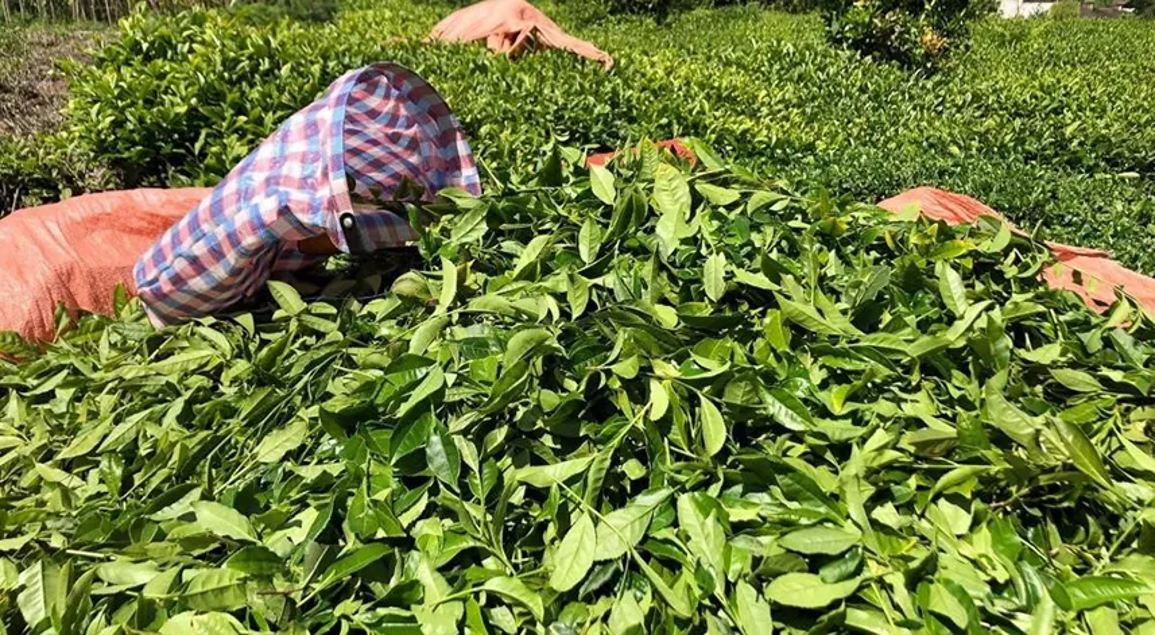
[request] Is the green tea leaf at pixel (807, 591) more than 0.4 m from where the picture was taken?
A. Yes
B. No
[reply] A. Yes
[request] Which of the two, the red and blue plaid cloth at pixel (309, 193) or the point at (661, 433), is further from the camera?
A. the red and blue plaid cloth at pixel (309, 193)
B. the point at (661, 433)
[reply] A. the red and blue plaid cloth at pixel (309, 193)
